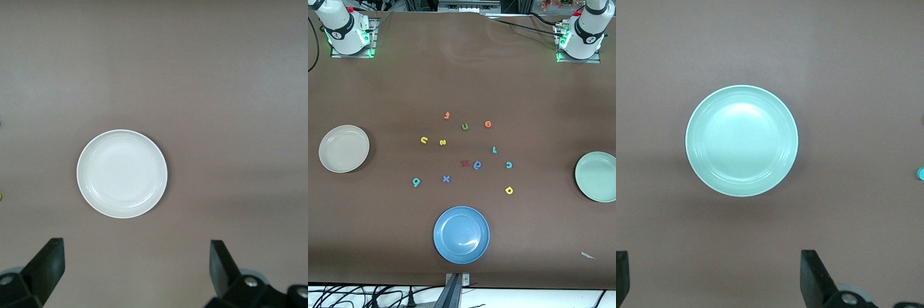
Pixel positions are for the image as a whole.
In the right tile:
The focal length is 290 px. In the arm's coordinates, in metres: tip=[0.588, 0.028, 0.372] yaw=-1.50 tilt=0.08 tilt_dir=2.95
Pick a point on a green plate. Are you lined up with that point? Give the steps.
Green plate: pixel (742, 140)
Going straight down, the gripper lands at: (732, 146)
Offset right in the image ≈ 0.018 m
Offset up in the image ≈ 0.012 m
Image right, in the arm's axes = (cos(yaw), sin(yaw)) = (cos(-1.50), sin(-1.50)) = (0.071, -0.997)
Image up, in the arm's axes = (-sin(yaw), cos(yaw)) = (0.997, 0.071)
Move = offset right × image right + offset up × image up = 0.018 × (0.071, -0.997) + 0.012 × (0.997, 0.071) = (0.013, -0.017) m
Goal = tip + move = (0.588, 0.028) + (0.013, -0.017) = (0.601, 0.011) m
Length of the move = √(0.013² + (-0.017)²) = 0.021 m
Lined up (within 0.02 m)? 0.021 ≥ 0.02, so no
